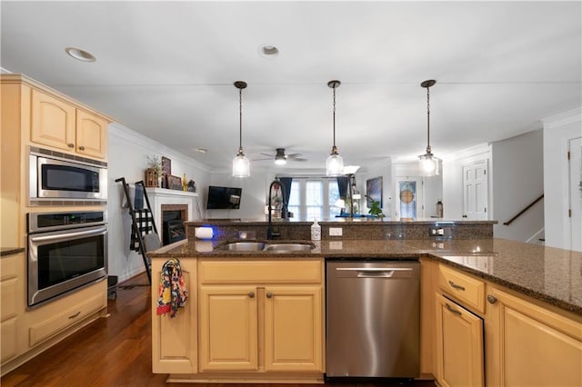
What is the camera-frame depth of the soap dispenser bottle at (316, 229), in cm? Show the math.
Opposite edges: (315, 220), (315, 241)
True size across the line of sight ≈ 18.4 cm
Apparent size = 241 − 220 = 21 px
Focal length ≈ 250 px
Distance = focal length × true size / apparent size = 250 × 18.4 / 21 = 219.0 cm
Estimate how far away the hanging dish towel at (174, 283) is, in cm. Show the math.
Opposite edges: (176, 258), (170, 317)
True size across the line of sight ≈ 37.8 cm
Apparent size = √((176 − 170)² + (317 − 258)²) = 59 px
Distance = focal length × true size / apparent size = 250 × 37.8 / 59 = 160.2 cm
